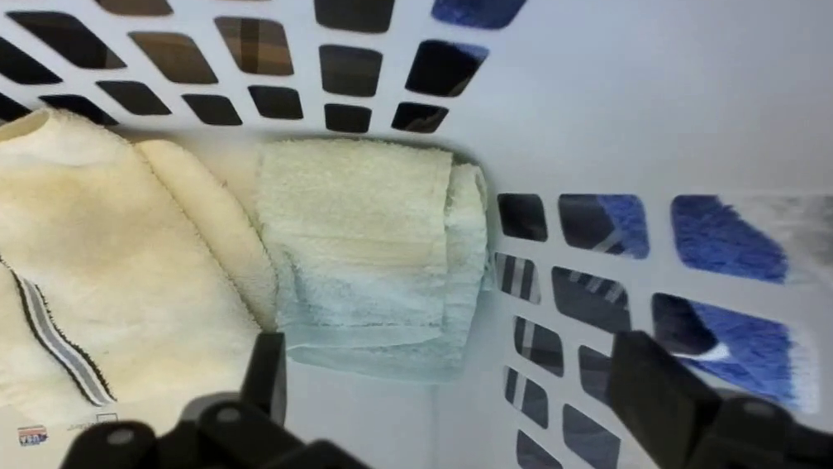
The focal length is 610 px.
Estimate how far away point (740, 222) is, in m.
0.162
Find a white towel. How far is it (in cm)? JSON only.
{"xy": [111, 280], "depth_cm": 31.0}
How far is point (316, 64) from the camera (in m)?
0.223
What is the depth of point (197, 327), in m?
0.324
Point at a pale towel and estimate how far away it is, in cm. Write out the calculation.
Pixel: (354, 239)
Endpoints: (345, 369), (368, 139)
Span in pixels = sqrt((368 - 345)^2 + (369 - 139)^2) = 231 px
Real span: about 13.3 cm
Distance = focal length * real span / span in pixels = 610 * 13.3 / 231 = 35.1 cm
